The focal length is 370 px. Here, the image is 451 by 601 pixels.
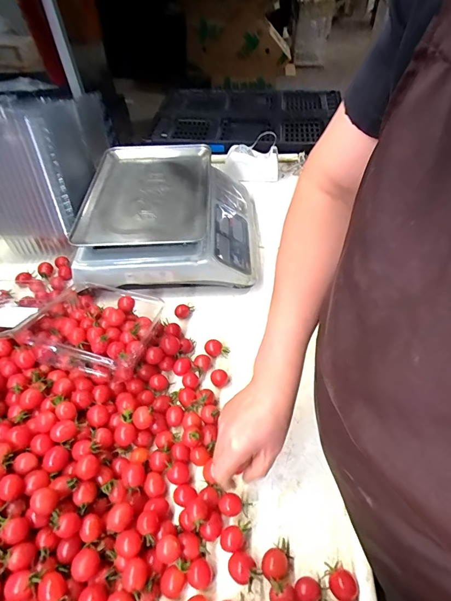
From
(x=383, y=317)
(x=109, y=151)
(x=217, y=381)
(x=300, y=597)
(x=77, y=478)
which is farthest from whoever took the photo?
(x=109, y=151)

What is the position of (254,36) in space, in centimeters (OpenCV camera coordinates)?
(19.0, -174.5, 241.9)

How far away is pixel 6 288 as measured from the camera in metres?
0.70

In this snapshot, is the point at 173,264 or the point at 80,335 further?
the point at 173,264

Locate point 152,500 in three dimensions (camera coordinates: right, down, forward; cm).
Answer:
(-9.0, 24.9, 45.5)

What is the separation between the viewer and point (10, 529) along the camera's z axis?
1.306ft

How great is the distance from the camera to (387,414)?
22.0 centimetres

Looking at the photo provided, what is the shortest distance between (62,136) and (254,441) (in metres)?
0.62

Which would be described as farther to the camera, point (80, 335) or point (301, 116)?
point (301, 116)

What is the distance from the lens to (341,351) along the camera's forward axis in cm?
28.5

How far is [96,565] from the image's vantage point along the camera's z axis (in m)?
0.41

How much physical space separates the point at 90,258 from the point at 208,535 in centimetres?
46.2

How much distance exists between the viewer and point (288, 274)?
0.40 m

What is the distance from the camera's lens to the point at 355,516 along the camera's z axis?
396mm

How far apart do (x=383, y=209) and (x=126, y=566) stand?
1.446 ft

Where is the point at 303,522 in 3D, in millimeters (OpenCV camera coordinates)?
(97, 275, 454)

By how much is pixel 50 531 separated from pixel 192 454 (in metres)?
0.18

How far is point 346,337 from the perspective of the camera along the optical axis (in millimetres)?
282

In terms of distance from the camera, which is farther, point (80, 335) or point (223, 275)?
point (223, 275)

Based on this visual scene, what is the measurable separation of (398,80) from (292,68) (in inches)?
106.01

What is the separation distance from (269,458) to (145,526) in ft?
0.54

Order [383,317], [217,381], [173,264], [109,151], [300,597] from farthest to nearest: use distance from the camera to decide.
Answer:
[109,151] → [173,264] → [217,381] → [300,597] → [383,317]

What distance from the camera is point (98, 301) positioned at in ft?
2.29
